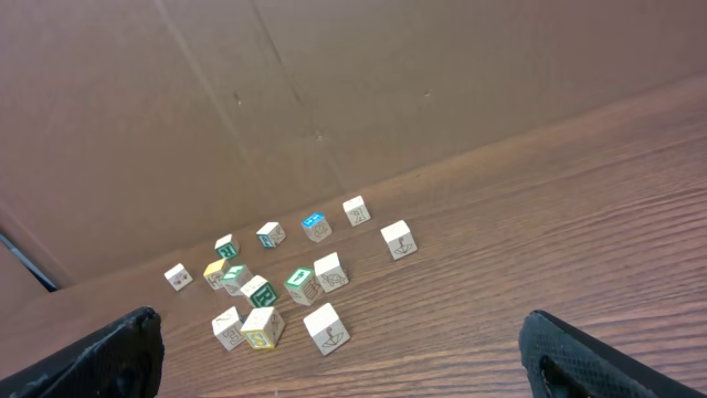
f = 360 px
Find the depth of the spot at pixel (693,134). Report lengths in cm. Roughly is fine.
~39 cm.
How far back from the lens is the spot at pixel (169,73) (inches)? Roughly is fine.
~23 in.
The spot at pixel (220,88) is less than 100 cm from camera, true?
Yes.
